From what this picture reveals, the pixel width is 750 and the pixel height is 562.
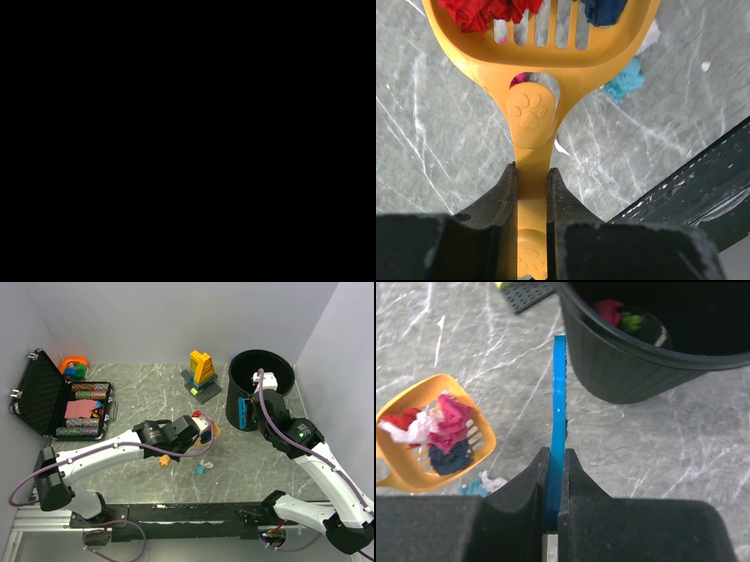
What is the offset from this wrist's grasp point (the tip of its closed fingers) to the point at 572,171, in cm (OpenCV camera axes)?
(2.7, 2.1, 16.6)

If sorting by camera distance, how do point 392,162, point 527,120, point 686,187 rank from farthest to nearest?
point 392,162
point 686,187
point 527,120

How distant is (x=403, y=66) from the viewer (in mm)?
293

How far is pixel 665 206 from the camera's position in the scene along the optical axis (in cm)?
31.7

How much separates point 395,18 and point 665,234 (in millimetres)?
354

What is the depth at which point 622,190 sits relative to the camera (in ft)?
1.038

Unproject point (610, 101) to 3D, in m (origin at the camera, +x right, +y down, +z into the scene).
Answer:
(0.052, -0.043, 0.286)

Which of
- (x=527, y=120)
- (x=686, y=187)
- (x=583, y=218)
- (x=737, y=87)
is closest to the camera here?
(x=583, y=218)

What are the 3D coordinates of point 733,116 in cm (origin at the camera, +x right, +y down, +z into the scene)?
(18.3, -2.5, 28.1)

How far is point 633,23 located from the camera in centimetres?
11.4

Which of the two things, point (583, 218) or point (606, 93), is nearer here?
point (583, 218)

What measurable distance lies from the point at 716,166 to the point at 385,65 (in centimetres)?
41.1

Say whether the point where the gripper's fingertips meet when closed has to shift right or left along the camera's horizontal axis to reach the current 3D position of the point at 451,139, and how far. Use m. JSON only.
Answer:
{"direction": "left", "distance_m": 0.128}

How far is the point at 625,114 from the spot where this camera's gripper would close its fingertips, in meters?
0.171

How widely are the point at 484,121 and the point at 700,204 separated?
28.2 centimetres

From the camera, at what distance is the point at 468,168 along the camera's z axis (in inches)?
12.82

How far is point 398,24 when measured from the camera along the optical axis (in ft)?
0.916

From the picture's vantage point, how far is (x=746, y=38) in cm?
25.8

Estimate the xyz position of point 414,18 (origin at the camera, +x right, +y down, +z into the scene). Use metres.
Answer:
(-0.170, -0.139, 0.276)

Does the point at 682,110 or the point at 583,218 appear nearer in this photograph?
the point at 583,218

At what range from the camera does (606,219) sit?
0.330 m

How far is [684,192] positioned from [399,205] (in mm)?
390

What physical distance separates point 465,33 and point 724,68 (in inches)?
10.28

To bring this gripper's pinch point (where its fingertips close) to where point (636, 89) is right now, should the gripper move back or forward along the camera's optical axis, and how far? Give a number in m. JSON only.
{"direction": "forward", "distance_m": 0.132}

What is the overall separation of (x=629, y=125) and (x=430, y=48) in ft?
0.810

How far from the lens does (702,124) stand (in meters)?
0.286

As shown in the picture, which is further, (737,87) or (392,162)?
(392,162)
